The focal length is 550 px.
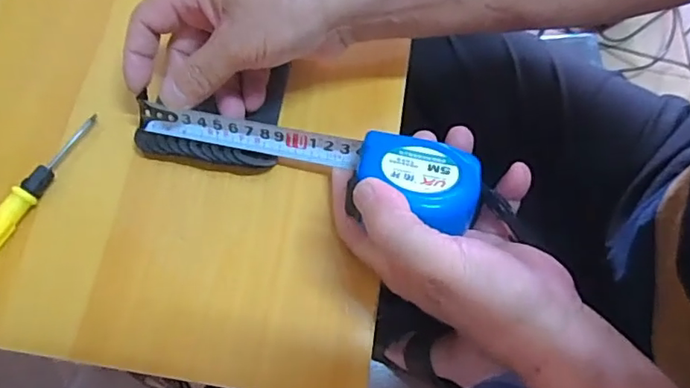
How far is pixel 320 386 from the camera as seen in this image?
0.304 m

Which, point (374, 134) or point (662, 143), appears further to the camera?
point (662, 143)

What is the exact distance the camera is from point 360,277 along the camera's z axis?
0.329 metres

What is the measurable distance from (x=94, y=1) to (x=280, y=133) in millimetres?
183

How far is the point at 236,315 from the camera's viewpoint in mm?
317

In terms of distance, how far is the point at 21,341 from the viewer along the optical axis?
30.2cm

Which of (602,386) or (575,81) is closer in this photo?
(602,386)

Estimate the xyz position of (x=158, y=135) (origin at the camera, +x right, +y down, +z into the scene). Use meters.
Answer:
(-0.118, -0.037, 0.344)

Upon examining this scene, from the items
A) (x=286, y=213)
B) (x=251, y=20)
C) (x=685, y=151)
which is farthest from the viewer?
(x=685, y=151)

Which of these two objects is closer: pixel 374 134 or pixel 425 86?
pixel 374 134

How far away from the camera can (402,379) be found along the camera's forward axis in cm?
77.6

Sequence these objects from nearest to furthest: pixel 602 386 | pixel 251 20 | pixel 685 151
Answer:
1. pixel 602 386
2. pixel 251 20
3. pixel 685 151

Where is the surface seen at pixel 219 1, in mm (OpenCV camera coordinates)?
(-70, -107, 308)

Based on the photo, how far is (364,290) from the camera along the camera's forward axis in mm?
326

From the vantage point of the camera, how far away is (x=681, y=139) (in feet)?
1.539

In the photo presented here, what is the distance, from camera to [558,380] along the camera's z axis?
251 mm

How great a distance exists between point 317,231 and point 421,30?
136 mm

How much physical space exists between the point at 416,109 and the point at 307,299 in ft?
0.834

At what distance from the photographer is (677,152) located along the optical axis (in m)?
0.463

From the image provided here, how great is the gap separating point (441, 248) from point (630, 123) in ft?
1.054

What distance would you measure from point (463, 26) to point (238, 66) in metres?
0.136

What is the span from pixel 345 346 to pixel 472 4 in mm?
209

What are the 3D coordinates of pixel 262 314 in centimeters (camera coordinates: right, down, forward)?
(-4.8, 7.0, 31.8)
